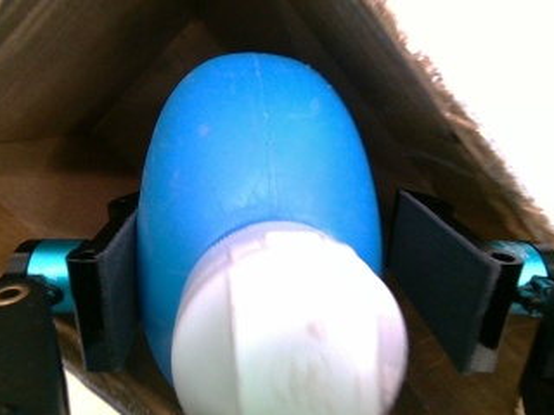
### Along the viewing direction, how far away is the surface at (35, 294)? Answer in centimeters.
6 cm

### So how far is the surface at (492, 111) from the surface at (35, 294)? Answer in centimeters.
28 cm

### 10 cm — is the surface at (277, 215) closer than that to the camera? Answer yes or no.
yes

